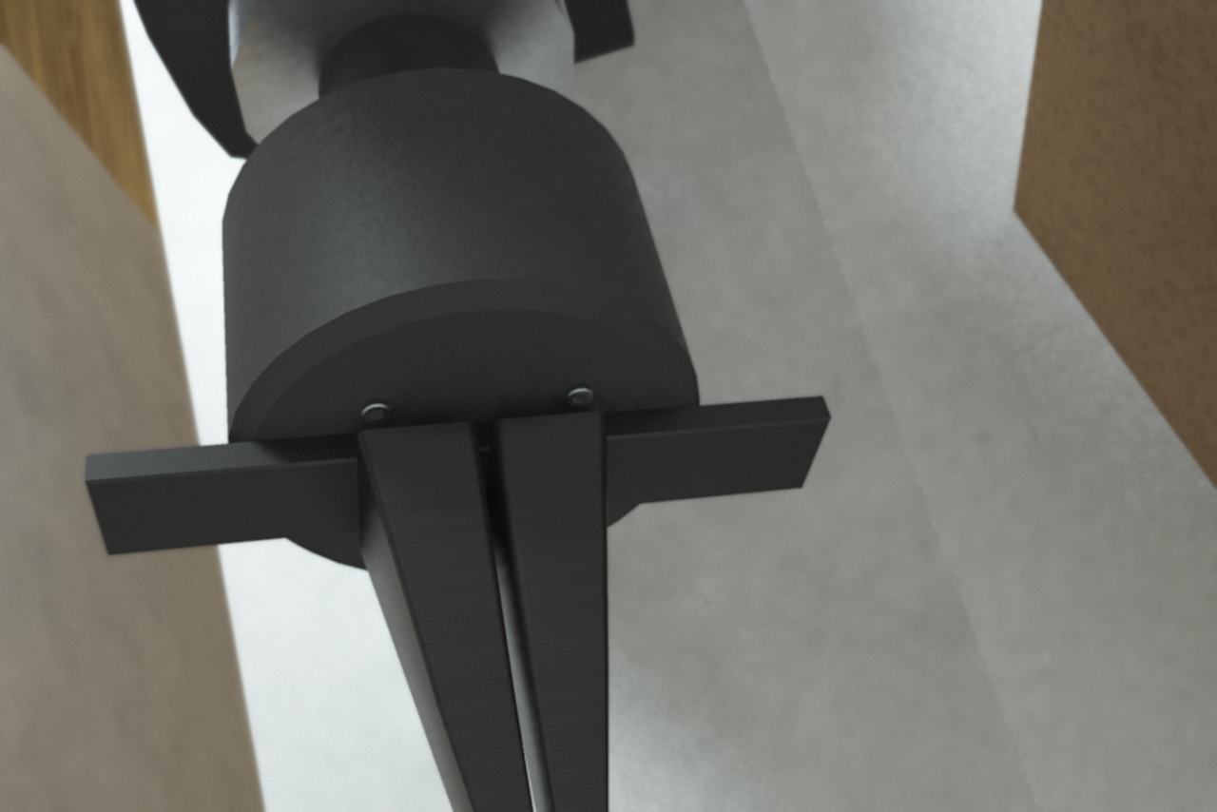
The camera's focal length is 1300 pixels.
The point at x=266, y=129 further away than the point at x=705, y=42? no
What's the distance to the point at x=705, y=372 from the camera position in inches? roughly 15.6 inches
Roughly how much farther back than the point at x=382, y=591 is the point at x=53, y=755 in inches? roughly 16.0 inches
I want to know how far the point at x=1052, y=233 is from the camera. (Unit: inches) roughly 15.0 inches
Please give distance of the point at x=382, y=591 from the point at x=53, y=755. (Unit: inches) roughly 19.1 inches
distance camera the point at x=303, y=224
(Unit: inches) roughly 8.5 inches
